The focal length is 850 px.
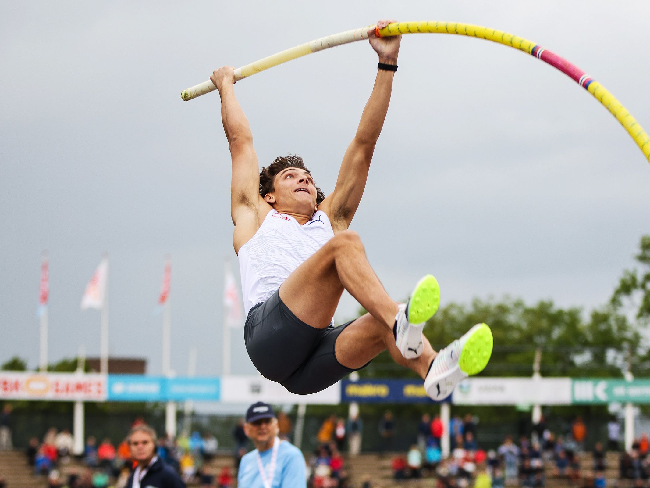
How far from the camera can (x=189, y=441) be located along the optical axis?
35053mm

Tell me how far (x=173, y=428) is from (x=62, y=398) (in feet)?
15.6

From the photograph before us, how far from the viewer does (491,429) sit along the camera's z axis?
36498mm

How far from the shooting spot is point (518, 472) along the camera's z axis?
29.0m

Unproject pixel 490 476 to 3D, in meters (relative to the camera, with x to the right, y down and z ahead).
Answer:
(5.55, 7.76, 28.34)

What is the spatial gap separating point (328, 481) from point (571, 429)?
48.0 feet

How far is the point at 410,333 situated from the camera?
491cm

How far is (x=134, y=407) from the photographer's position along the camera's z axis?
2484 inches

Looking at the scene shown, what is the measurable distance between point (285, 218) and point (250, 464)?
90.7 inches

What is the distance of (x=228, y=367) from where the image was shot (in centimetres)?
3970

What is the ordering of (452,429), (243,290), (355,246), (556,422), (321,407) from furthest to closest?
(321,407), (556,422), (452,429), (243,290), (355,246)

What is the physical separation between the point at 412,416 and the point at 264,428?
163 feet

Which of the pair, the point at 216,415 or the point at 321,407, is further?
the point at 321,407

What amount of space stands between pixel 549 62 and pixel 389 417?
91.5 ft

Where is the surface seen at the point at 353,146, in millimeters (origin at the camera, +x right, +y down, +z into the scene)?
(232, -791, 6873)

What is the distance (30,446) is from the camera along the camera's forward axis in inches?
1300

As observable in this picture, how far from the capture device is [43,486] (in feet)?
97.1

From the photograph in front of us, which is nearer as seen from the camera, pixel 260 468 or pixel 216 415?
pixel 260 468

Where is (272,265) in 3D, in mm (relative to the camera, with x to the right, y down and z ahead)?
(-385, 159, 6203)

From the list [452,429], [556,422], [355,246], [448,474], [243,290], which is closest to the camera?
[355,246]

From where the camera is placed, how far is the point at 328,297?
18.2ft

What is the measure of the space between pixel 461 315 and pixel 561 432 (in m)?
21.3

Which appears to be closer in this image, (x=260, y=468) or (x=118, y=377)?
(x=260, y=468)
